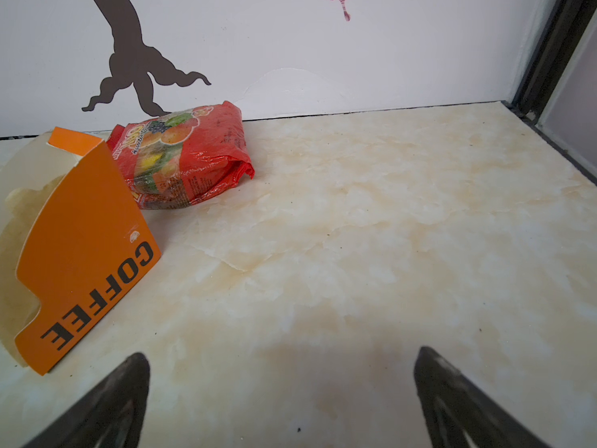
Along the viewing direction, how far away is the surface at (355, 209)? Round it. 27 centimetres
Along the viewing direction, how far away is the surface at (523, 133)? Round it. 33 centimetres
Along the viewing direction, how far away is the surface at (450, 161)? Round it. 31 centimetres
